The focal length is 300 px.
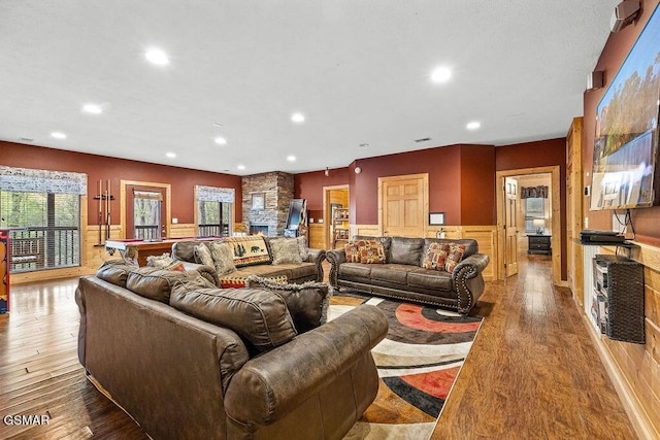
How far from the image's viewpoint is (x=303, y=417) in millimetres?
1260

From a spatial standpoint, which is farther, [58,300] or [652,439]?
[58,300]

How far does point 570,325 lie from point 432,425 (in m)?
2.54

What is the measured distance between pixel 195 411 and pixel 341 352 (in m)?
0.65

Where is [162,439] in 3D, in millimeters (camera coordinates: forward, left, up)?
(1477, 813, -1066)

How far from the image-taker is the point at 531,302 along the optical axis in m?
4.15

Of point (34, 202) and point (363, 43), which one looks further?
point (34, 202)

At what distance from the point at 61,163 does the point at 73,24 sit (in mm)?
5051

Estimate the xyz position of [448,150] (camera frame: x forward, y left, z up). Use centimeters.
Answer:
(575, -223, 131)

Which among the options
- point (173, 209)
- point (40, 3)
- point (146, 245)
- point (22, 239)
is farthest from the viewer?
point (173, 209)

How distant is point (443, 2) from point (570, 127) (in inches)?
145

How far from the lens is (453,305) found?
3691 mm

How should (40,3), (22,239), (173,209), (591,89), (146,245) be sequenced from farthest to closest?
(173,209), (22,239), (146,245), (591,89), (40,3)

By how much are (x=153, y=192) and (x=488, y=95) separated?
7.26 meters

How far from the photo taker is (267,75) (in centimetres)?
295

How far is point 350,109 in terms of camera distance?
390cm

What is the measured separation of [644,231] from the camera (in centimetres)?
171

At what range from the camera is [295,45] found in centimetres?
245

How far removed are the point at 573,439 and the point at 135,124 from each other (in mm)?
5582

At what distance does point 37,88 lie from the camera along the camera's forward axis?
3.17 m

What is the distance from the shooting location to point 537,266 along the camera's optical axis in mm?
7090

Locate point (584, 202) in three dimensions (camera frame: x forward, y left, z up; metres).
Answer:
(3.54, -2.96, 0.20)

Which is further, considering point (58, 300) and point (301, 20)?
point (58, 300)
